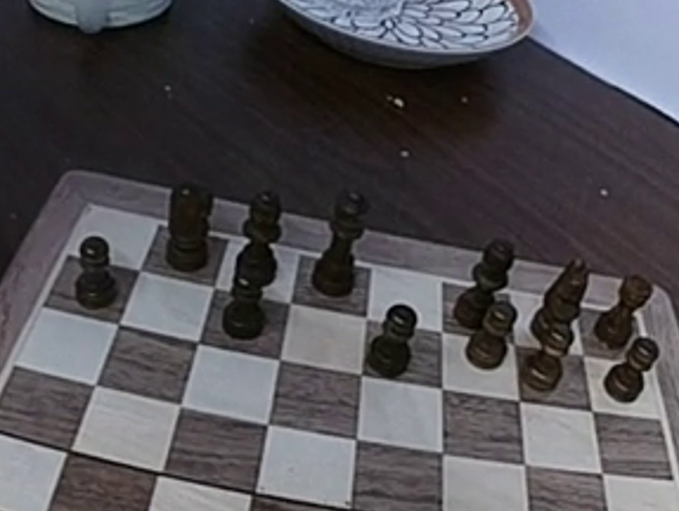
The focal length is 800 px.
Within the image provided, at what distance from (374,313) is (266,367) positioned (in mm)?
54

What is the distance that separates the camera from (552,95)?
540 millimetres

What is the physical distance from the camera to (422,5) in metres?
0.590

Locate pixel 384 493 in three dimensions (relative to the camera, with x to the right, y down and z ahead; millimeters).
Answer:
(15, 79, 260)

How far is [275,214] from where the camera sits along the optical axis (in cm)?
30.0

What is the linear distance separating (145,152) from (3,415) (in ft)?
0.629

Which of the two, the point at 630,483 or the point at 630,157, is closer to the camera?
the point at 630,483

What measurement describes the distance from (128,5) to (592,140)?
0.315 meters

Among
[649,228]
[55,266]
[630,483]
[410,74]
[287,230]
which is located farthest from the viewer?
[410,74]

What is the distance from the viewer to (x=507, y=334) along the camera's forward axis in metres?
0.298

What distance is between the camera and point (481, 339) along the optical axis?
0.307m

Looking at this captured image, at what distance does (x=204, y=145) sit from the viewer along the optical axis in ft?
1.387

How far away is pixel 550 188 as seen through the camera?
455mm

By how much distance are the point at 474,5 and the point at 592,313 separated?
0.327 m

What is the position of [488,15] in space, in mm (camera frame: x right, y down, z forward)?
(112, -179, 576)

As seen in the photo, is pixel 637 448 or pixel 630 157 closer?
pixel 637 448

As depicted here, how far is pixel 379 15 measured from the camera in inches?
21.70

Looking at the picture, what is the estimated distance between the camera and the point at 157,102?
445 millimetres

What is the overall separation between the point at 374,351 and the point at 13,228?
178 millimetres

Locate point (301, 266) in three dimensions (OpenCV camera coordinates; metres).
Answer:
(-0.016, 0.004, 0.334)

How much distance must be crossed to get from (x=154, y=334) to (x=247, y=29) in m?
0.301

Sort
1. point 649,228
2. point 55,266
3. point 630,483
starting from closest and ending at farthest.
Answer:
point 630,483 → point 55,266 → point 649,228
